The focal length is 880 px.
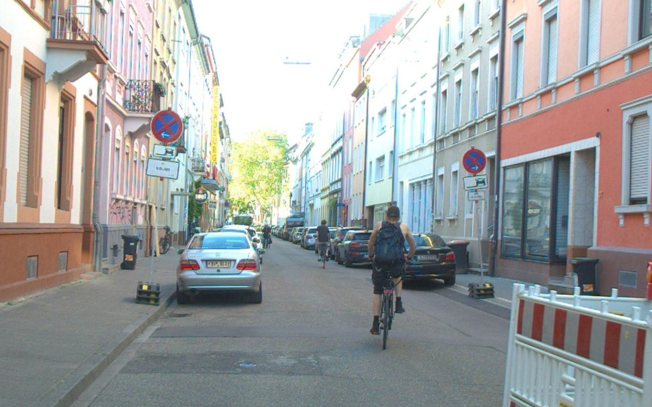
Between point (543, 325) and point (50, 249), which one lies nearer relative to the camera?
point (543, 325)

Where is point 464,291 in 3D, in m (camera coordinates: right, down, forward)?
(3.50, 2.13, 22.43)

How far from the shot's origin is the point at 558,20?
78.9 ft

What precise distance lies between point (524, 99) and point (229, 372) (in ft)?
63.7

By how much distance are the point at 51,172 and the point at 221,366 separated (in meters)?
8.50

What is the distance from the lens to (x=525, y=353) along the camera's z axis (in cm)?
676

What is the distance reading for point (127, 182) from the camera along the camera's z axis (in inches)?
1077

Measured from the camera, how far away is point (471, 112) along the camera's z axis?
108ft

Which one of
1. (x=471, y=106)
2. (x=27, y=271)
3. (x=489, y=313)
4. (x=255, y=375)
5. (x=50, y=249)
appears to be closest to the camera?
(x=255, y=375)

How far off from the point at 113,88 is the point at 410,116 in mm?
23621

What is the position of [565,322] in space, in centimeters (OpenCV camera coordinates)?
(163, 77, 608)

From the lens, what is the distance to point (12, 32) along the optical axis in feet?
44.3

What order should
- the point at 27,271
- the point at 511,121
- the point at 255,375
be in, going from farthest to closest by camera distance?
the point at 511,121
the point at 27,271
the point at 255,375

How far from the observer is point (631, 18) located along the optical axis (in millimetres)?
19512

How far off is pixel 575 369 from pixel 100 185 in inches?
687

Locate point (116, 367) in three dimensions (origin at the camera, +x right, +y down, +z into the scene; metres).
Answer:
(-2.28, 1.70, 9.40)

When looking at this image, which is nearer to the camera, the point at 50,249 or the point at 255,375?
the point at 255,375

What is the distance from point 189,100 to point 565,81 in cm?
3252

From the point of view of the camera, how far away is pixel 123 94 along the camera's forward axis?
25423mm

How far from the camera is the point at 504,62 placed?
28788 mm

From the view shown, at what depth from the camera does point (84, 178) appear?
19902mm

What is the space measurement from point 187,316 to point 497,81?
18.4 meters

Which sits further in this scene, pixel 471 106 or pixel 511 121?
pixel 471 106
